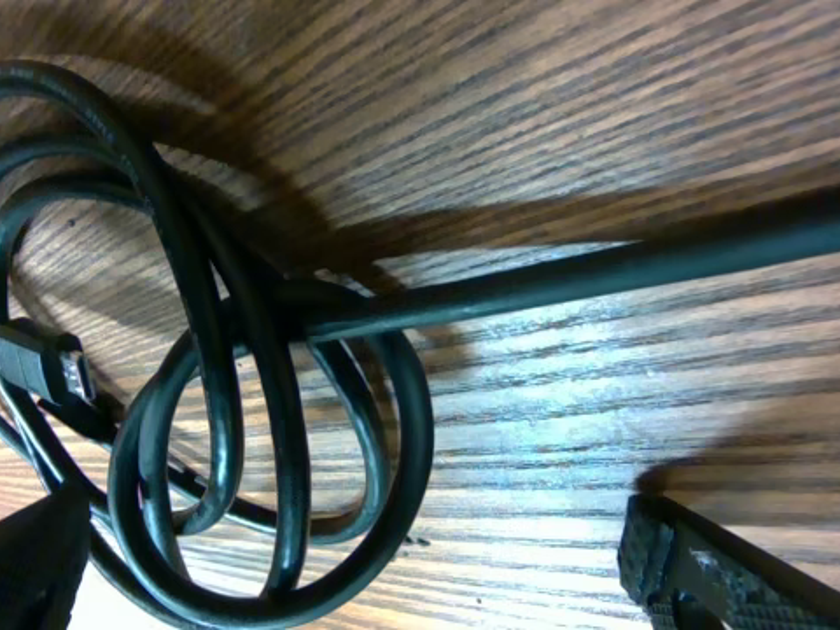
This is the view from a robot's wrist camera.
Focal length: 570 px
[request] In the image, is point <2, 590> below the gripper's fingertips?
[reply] yes
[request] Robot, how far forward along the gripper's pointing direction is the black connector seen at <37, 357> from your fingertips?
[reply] 3.1 centimeters
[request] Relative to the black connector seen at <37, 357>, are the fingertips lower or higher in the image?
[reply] lower
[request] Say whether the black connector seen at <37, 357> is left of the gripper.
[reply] yes
